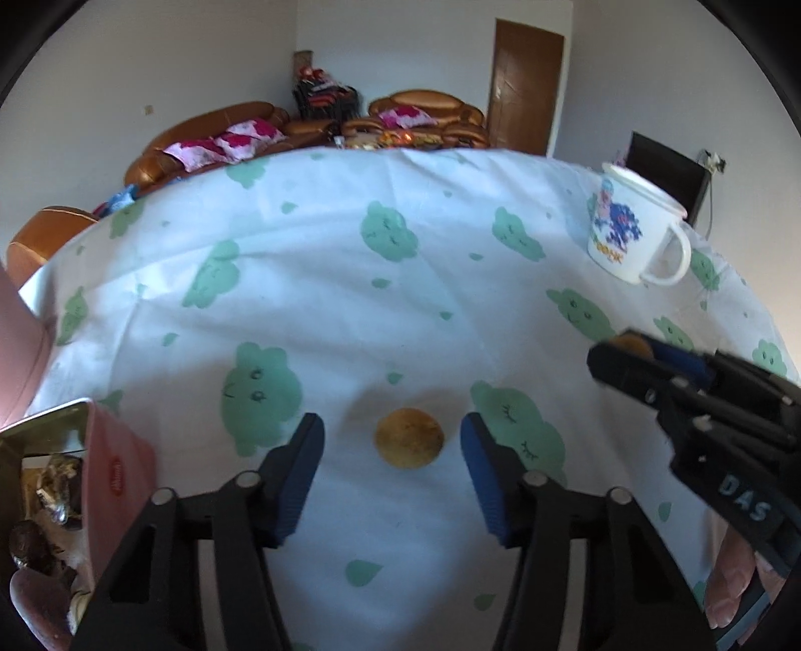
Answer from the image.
Assuming they are the same real size, which would fill less of this camera's frame, the small round brown fruit near 410,439 or the mug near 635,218?
Answer:
the mug
If someone at the camera is told to take the leftmost of the two, which do they pick, the mug or the small round brown fruit near 410,439?
Answer:
the small round brown fruit
If a robot mixed up left and right and fetched what it thought was the left one of the mug and the small round brown fruit near 410,439 in this image, which would it bring, the small round brown fruit near 410,439 or the mug?
Answer:
the mug
Assuming the small round brown fruit near 410,439 and the mug were identical in real size, which would cover fewer pixels, the small round brown fruit near 410,439 or the mug?
Answer:
the mug
